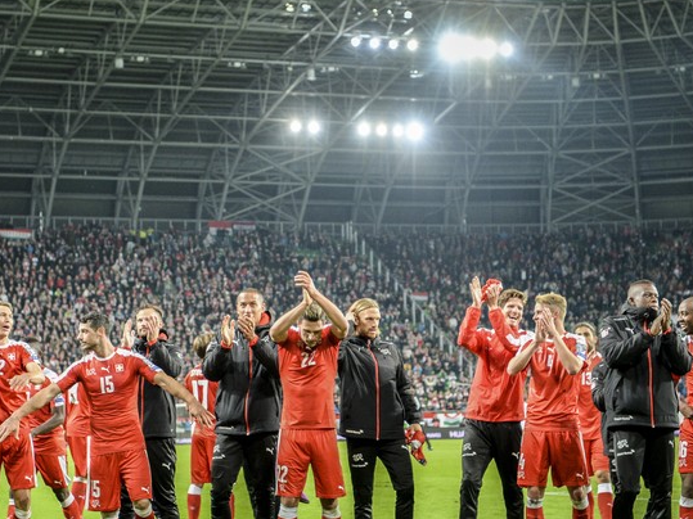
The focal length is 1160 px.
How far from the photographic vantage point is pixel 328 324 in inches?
438

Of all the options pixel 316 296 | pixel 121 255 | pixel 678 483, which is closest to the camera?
pixel 316 296

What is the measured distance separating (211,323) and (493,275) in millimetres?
12812

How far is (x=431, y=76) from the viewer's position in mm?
47373

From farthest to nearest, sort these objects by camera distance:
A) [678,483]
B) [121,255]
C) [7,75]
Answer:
1. [121,255]
2. [7,75]
3. [678,483]

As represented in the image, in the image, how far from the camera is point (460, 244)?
5411cm

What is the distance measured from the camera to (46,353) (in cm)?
4116

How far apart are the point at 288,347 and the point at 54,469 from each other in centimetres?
325

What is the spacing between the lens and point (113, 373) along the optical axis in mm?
10789

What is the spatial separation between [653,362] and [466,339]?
1983 millimetres

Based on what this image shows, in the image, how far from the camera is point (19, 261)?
46.2 metres

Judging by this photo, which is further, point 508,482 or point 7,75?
point 7,75

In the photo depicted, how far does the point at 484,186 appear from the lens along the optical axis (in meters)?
55.2

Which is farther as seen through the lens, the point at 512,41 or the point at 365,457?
the point at 512,41

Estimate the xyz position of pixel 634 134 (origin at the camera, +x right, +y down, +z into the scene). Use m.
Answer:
(12.65, -5.51, 51.38)

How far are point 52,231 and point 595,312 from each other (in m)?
23.7

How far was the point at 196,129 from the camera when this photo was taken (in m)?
47.9

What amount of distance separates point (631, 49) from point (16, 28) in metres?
23.7

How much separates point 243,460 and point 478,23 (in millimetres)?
31960

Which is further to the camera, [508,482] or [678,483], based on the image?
[678,483]

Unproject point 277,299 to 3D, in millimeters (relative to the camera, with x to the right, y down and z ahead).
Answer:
(-2923, 1704, 48500)

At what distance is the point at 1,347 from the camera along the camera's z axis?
36.4 feet

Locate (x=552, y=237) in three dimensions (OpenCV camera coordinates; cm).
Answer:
(959, -105, 5430)
